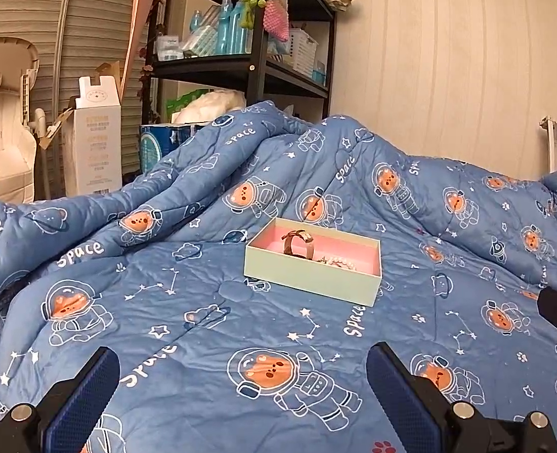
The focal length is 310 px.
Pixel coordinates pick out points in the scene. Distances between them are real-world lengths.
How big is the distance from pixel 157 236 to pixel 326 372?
37.7 cm

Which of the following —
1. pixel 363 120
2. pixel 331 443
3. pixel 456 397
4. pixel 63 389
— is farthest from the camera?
pixel 363 120

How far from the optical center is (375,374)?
0.333 feet

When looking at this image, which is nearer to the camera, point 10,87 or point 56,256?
point 56,256

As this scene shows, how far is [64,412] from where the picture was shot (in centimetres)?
5.6

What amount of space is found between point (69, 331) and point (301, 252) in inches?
16.06

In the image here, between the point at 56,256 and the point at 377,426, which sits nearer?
the point at 377,426

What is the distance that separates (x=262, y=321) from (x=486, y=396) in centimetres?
29.4

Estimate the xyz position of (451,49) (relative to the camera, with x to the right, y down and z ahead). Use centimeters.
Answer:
(88.2, -89.8, 119.3)

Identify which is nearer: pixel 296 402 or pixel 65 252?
pixel 296 402

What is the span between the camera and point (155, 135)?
0.72 m

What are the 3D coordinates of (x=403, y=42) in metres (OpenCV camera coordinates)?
(0.659, -0.945, 1.290)

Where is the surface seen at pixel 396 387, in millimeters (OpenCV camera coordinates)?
(39, 50, 84)

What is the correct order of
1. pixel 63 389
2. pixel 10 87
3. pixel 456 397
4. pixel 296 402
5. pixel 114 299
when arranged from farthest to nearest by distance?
pixel 10 87 > pixel 114 299 > pixel 456 397 > pixel 296 402 > pixel 63 389

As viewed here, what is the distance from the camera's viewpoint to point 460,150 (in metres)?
1.33

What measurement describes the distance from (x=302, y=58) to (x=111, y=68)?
851 mm

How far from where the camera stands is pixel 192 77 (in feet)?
3.51

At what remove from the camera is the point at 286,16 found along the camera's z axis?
33.58 inches

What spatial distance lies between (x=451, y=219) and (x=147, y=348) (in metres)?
0.67

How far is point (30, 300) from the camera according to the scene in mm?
265

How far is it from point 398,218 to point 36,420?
71.2 cm

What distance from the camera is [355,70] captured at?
1.45m

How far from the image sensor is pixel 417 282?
1.651 feet
